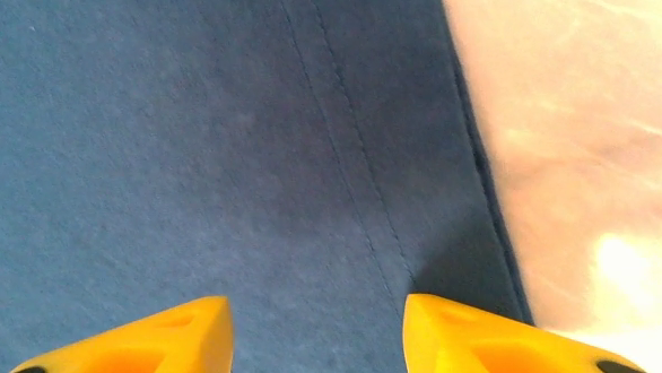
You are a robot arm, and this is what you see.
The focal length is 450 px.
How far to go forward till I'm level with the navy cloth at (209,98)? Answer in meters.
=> 0.019m
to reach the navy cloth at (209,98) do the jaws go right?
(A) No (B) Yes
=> (A)
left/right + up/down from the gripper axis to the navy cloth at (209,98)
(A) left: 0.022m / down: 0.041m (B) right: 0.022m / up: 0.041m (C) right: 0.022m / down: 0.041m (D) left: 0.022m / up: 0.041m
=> (D)
